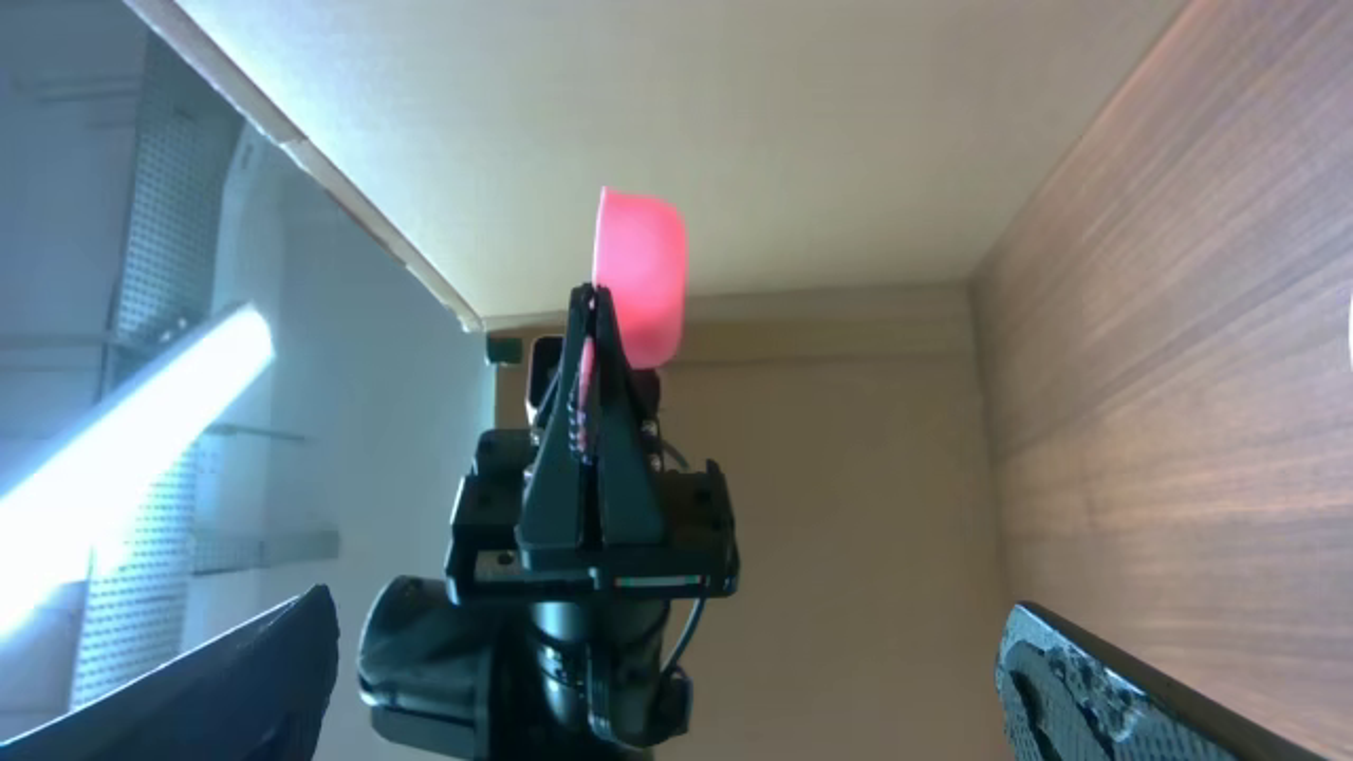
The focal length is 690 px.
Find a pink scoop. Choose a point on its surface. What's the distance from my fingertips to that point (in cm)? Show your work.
Where the fingertips would meet: at (668, 631), depth ~ 9.5 cm
Pink scoop: at (641, 229), depth ~ 26.1 cm
Ahead = object depth - fingertip depth = 26.1 - 9.5 = 16.6 cm
Right of the fingertips ~ -1.0 cm
Down from the fingertips ~ -9.2 cm
Straight-line distance = sqrt(ahead**2 + right**2 + down**2) = sqrt(16.6**2 + (-1.0)**2 + (-9.2)**2) = 19.0 cm
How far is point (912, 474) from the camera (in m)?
0.977
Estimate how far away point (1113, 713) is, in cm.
7.1
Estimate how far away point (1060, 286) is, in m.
0.739
